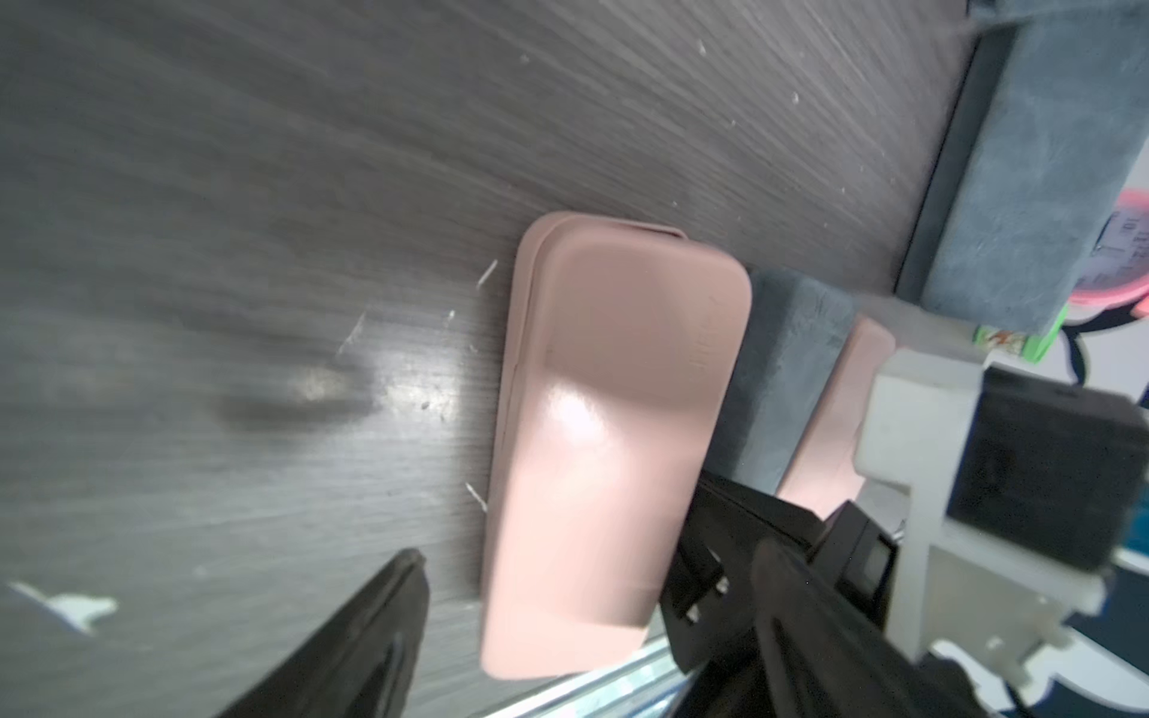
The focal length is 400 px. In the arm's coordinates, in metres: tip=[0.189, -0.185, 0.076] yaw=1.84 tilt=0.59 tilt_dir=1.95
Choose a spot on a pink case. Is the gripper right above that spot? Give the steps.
Pink case: at (628, 300)
Spot straight below the gripper: (528, 501)
Offset right in the image ≈ 0.028 m
Offset up in the image ≈ 0.053 m
Image right, in the arm's axes = (cos(yaw), sin(yaw)) = (cos(1.84), sin(1.84)) = (-0.266, 0.964)
Image up, in the arm's axes = (-sin(yaw), cos(yaw)) = (-0.964, -0.266)
Move = offset right × image right + offset up × image up = 0.028 × (-0.266, 0.964) + 0.053 × (-0.964, -0.266) = (-0.059, 0.013) m
Target = tip + move = (0.189, -0.185) + (-0.059, 0.013) = (0.130, -0.172) m
Length of the move = √((-0.059)² + 0.013²) = 0.060 m
Lined up (within 0.02 m)? 0.060 ≥ 0.02, so no
